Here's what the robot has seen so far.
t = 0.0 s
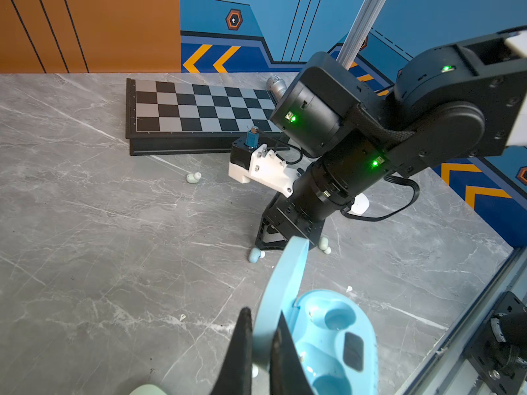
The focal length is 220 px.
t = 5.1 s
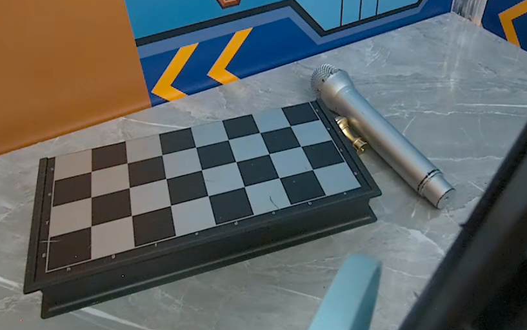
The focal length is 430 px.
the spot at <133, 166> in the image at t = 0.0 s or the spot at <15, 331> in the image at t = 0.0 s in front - the spot at <15, 331> in the image at t = 0.0 s
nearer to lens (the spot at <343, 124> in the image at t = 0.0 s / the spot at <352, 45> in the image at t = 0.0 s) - the spot at <343, 124> in the image at t = 0.0 s
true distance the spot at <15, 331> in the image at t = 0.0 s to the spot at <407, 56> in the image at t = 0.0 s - 974 millimeters
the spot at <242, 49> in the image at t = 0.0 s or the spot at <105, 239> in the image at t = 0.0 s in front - the spot at <105, 239> in the image at t = 0.0 s
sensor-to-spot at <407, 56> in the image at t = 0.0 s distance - 666 millimeters
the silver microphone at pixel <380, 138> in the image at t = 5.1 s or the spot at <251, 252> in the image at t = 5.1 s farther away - the silver microphone at pixel <380, 138> in the image at t = 5.1 s
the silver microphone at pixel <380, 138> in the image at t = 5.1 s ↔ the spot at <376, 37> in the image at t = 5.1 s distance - 284 millimeters
